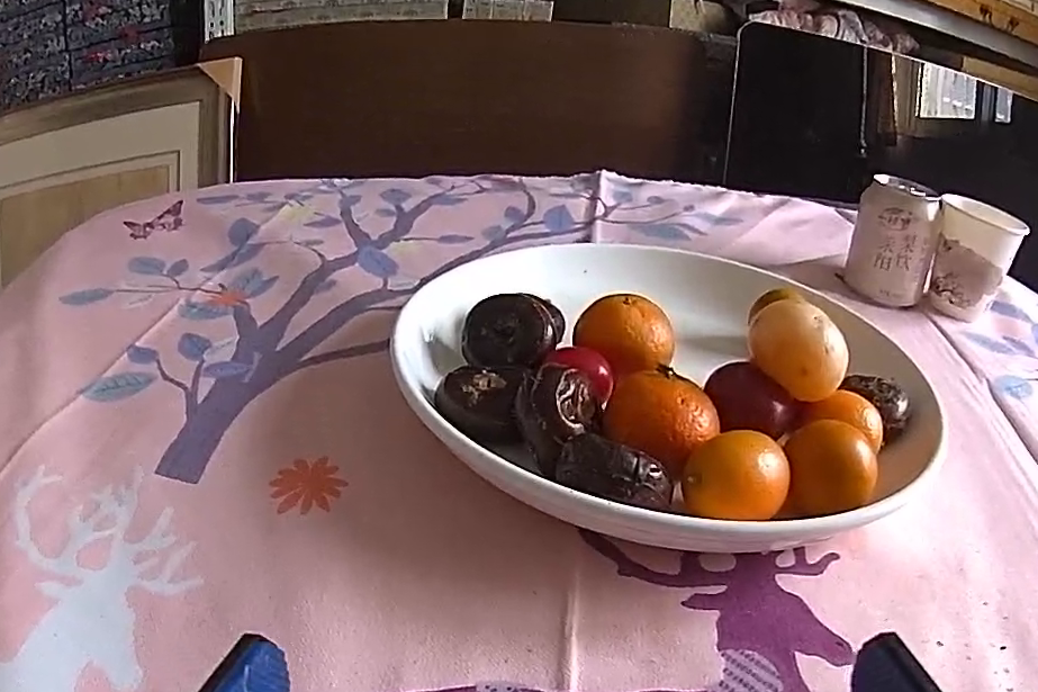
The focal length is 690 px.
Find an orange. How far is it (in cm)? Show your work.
Pixel: (736, 478)
Edge pixels: (682, 475), (790, 475)
Size in pixels = 790 - 682 = 108 px
Physical size ~ 3.7 cm
Distance = focal length * physical size / size in pixels = 690 * 3.7 / 108 = 23.6 cm
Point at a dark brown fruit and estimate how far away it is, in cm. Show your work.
Pixel: (592, 464)
Edge pixels: (560, 453), (672, 490)
Size in pixels = sqrt((672 - 560)**2 + (490 - 453)**2) = 118 px
Physical size ~ 3.8 cm
Distance = focal length * physical size / size in pixels = 690 * 3.8 / 118 = 22.2 cm
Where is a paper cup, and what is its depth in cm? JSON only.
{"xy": [980, 240], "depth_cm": 42.2}
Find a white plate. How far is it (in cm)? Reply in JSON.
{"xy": [704, 296], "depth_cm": 40.4}
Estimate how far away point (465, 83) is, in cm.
105.9
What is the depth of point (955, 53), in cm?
113.8
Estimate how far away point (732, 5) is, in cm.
115.1
